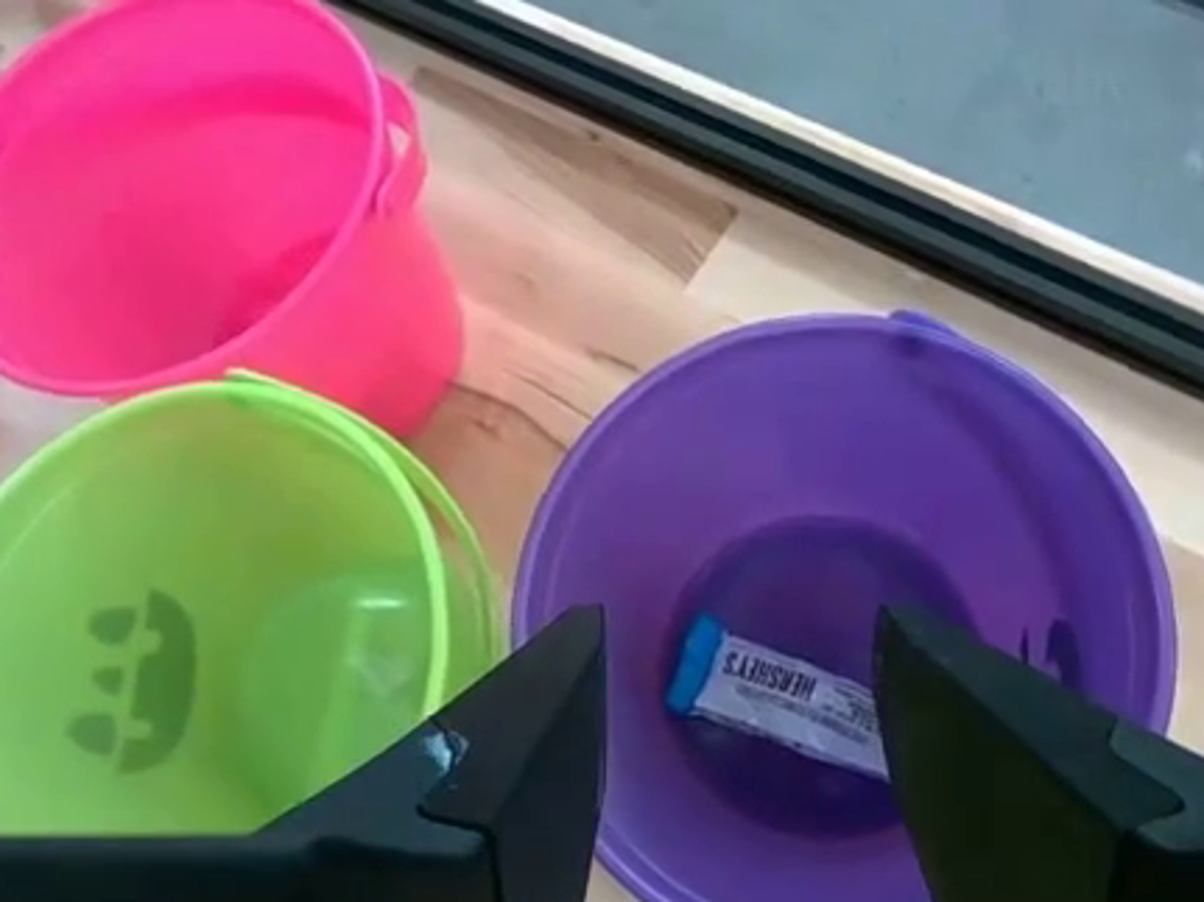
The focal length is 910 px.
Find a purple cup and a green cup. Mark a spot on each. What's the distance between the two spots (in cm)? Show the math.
Purple cup: pixel (833, 470), depth ~ 29.7 cm
Green cup: pixel (208, 612), depth ~ 31.9 cm
Difference in the image plane ~ 22.2 cm
Depth difference = 31.9 - 29.7 = 2.2 cm
Straight-line distance = sqrt(difference in the image plane**2 + depth difference**2) = sqrt(22.2**2 + 2.2**2) = 22.3 cm
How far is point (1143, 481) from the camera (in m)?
0.317
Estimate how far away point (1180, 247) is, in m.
1.243
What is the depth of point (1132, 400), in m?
0.326
